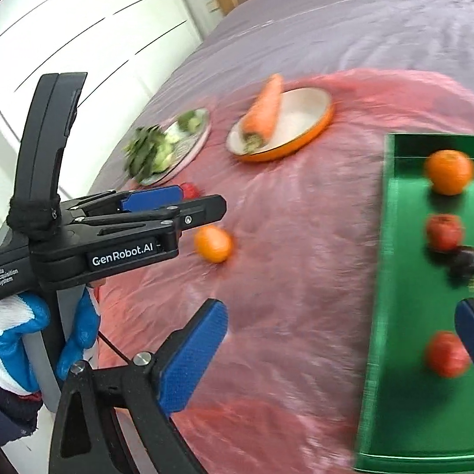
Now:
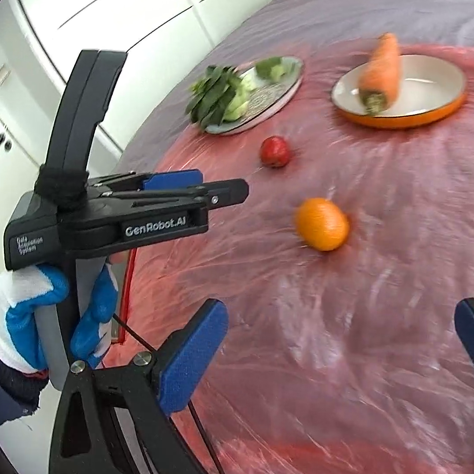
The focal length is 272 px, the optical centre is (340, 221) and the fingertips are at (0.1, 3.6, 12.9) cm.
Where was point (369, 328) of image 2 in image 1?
[243, 312]
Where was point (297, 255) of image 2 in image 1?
[201, 269]
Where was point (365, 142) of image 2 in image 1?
[248, 175]
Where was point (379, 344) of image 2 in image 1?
[250, 323]
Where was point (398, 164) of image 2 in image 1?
[267, 188]
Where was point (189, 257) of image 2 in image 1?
[135, 284]
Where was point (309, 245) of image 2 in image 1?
[207, 260]
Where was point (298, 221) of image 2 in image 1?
[197, 244]
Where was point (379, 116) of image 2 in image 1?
[255, 153]
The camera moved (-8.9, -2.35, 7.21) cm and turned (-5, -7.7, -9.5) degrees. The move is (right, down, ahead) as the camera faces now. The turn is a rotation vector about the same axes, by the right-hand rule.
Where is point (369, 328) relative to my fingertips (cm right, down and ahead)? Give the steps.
Match in image 1: (243, 312)
Lens distortion: too large to triangulate
Estimated depth ≈ 17.6 cm
Right of the camera ≈ 2.0 cm
Down from the camera ≈ 7.4 cm
From the fingertips = (right, down, depth) - fingertips = (2.0, 7.4, 17.6) - (0.1, 3.6, 12.9) = (1.9, 3.8, 4.7) cm
Between the fingers? no
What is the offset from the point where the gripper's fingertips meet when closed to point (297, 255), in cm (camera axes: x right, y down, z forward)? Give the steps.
Match in image 1: (201, 269)
Lens distortion: too large to triangulate
Estimated depth ≈ 22.5 cm
Right of the camera = (x - centre x) · depth / focal length = (297 - 340) · 22.5 / 272 = -3.6 cm
Down from the camera = (y - centre y) · depth / focal length = (255 - 221) · 22.5 / 272 = 2.8 cm
From the fingertips = (right, down, depth) - fingertips = (-3.6, 2.8, 22.5) - (0.1, 3.6, 12.9) = (-3.7, -0.8, 9.6) cm
Between the fingers? no
